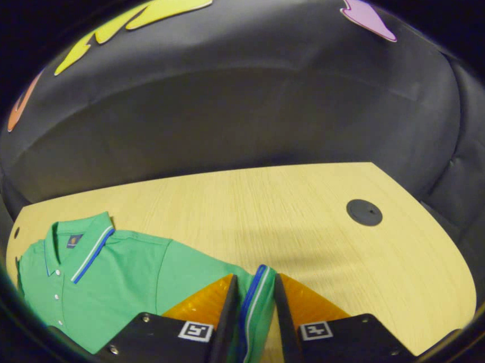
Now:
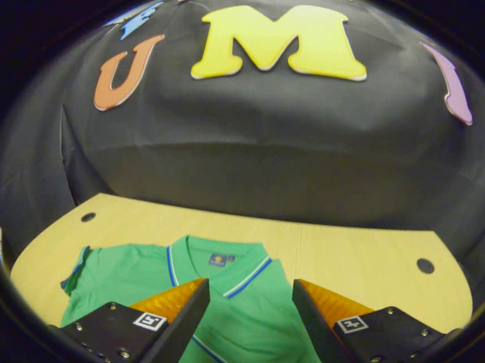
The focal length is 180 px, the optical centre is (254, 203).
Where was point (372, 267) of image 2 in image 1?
[247, 222]
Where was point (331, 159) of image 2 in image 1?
[165, 87]
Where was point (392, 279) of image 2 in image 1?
[288, 239]
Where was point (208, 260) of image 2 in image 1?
[67, 243]
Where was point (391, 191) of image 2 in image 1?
[275, 108]
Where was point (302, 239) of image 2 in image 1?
[151, 196]
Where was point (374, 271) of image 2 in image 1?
[249, 228]
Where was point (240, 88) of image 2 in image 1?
out of view
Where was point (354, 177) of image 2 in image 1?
[205, 100]
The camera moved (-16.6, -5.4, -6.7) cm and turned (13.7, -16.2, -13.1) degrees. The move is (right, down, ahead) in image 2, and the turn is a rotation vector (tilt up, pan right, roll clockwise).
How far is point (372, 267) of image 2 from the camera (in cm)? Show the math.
Match in image 1: (247, 222)
Lens distortion: too large to triangulate
Estimated depth ≈ 23.9 cm
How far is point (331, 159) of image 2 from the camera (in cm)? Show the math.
Match in image 1: (165, 87)
Lens distortion: too large to triangulate
Estimated depth ≈ 29.9 cm
